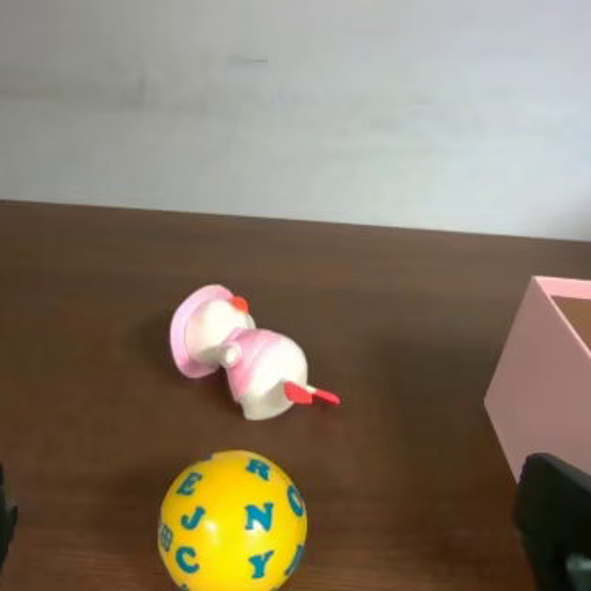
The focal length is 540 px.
How far must you still advance to be level with the yellow ball located at (232, 519)? Reply in plain English.
Answer:
About 88 millimeters, forward only.
Measure the sideways offset of the pink toy located at (219, 339) from the jaws. Reply in plain English.
Answer:
Around 33 millimeters to the left.
Along the direction of approach, how far does the pink toy located at (219, 339) lie ahead of the tips? Reply in plain English.
Answer:
231 millimeters more.
State the up/down offset of the yellow ball located at (232, 519) from the gripper's pointing line in the end effector's frame. Reply in plain English.
Answer:
Offset is 109 millimeters down.
